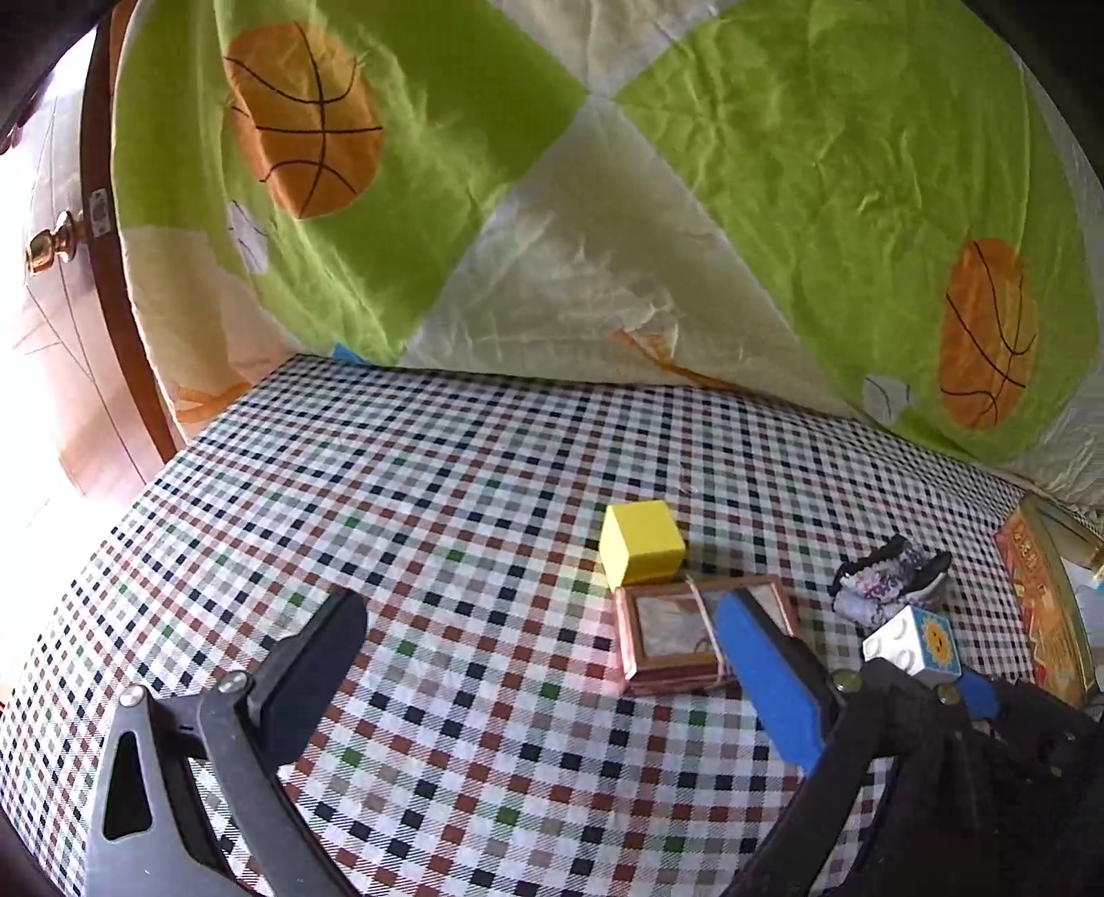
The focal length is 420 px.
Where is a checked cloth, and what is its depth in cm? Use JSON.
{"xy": [477, 755], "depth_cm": 11.6}
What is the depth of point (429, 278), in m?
0.239
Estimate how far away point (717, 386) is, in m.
0.288
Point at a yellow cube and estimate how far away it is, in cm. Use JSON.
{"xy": [642, 546], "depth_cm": 15.3}
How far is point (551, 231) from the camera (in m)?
0.218
